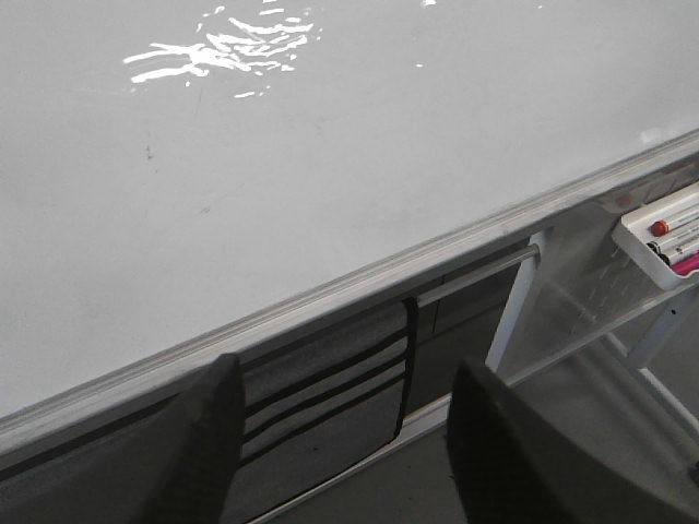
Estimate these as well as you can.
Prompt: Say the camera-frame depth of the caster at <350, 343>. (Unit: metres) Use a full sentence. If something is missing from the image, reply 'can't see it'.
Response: can't see it

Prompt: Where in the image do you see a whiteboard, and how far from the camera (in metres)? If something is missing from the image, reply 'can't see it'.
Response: <329, 143>, 0.314 metres

